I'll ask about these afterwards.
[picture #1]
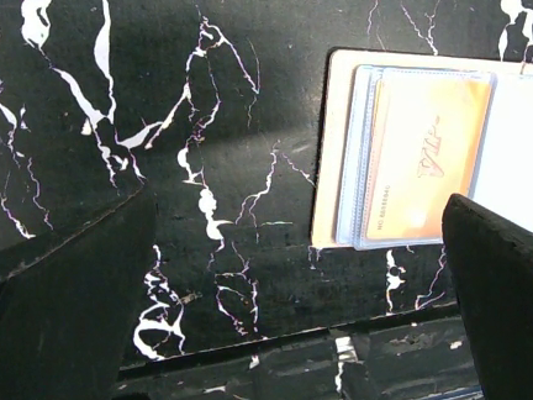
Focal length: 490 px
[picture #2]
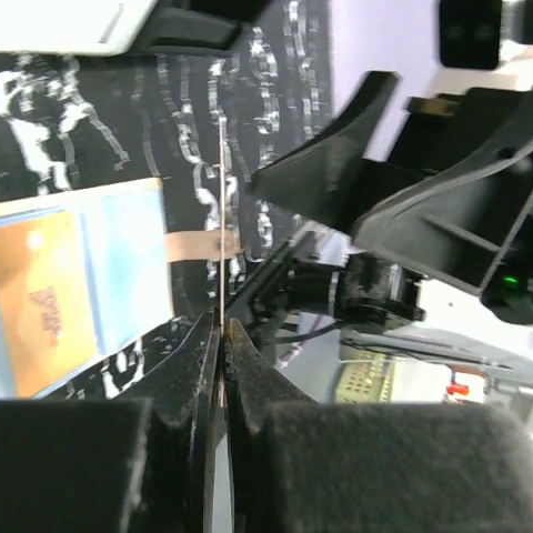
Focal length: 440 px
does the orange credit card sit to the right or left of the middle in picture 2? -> Left.
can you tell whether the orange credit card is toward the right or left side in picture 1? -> Right.
